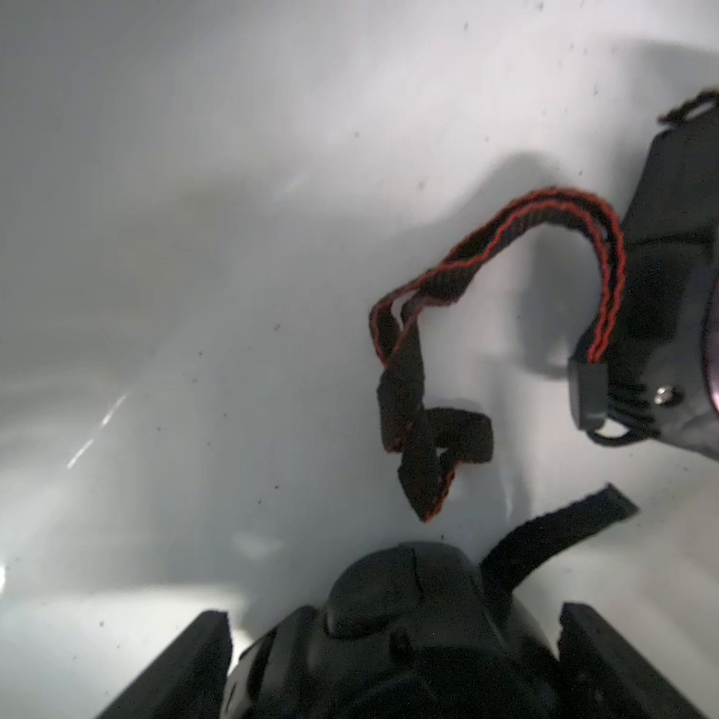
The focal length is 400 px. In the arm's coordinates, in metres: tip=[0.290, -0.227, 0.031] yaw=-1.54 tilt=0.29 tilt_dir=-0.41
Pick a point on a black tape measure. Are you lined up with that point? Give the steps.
Black tape measure: pixel (410, 648)
Spot straight below the gripper: (384, 564)
Offset right in the picture ≈ 0.000 m
Offset up in the picture ≈ 0.009 m (measured in the arm's xy plane; from this camera angle, the point appears below the landing spot)
Picture right, in the arm's axes = (cos(yaw), sin(yaw)) = (cos(-1.54), sin(-1.54)) = (0.031, -1.000)
Picture up, in the arm's axes = (-sin(yaw), cos(yaw)) = (1.000, 0.031)
Move = offset right × picture right + offset up × picture up = 0.000 × (0.031, -1.000) + 0.009 × (1.000, 0.031) = (0.009, 0.000) m
Target = tip + move = (0.290, -0.227) + (0.009, 0.000) = (0.299, -0.227) m
Length of the move = √(0.009² + 0.000²) = 0.009 m
Lined up (within 0.02 m)? 0.009 < 0.02, so yes
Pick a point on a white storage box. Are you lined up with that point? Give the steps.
White storage box: pixel (79, 248)
Spot straight below the gripper: (384, 564)
Offset right in the picture ≈ -0.066 m
Offset up in the picture ≈ 0.078 m
Picture right, in the arm's axes = (cos(yaw), sin(yaw)) = (cos(-1.54), sin(-1.54)) = (0.031, -1.000)
Picture up, in the arm's axes = (-sin(yaw), cos(yaw)) = (1.000, 0.031)
Move = offset right × picture right + offset up × picture up = -0.066 × (0.031, -1.000) + 0.078 × (1.000, 0.031) = (0.076, 0.068) m
Target = tip + move = (0.290, -0.227) + (0.076, 0.068) = (0.366, -0.159) m
Length of the move = √(0.076² + 0.068²) = 0.102 m
Lined up (within 0.02 m)? 0.102 ≥ 0.02, so no
